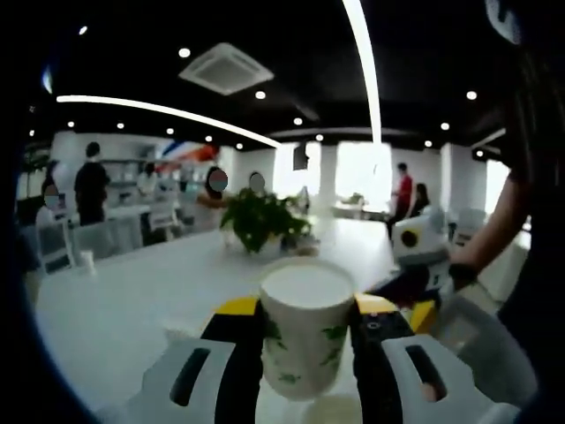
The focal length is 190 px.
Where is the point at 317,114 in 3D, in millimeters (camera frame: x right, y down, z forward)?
(346, -2373, 3861)

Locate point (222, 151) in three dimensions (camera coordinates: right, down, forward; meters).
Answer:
(-2.526, -2.103, 5.348)

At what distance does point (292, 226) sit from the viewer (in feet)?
2.65

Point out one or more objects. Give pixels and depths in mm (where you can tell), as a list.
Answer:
- white desk [115, 300]
- leaf-printed paper cup [305, 330]: 81 mm

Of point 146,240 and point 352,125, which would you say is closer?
point 146,240

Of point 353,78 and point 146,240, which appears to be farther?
point 353,78

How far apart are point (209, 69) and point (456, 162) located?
5352 mm

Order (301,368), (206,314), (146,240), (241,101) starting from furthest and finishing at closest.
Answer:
(241,101), (146,240), (206,314), (301,368)

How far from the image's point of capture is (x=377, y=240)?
3.924 ft

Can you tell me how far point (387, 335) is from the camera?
6.3cm

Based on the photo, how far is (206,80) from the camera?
169.3cm

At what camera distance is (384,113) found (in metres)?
3.34

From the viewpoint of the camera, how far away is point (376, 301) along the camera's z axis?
92 mm

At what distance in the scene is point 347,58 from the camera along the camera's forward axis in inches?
71.89

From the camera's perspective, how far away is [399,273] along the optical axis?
237 millimetres

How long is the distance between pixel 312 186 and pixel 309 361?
535.1cm

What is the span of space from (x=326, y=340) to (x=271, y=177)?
5.84 m

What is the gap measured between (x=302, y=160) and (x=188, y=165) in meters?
3.61
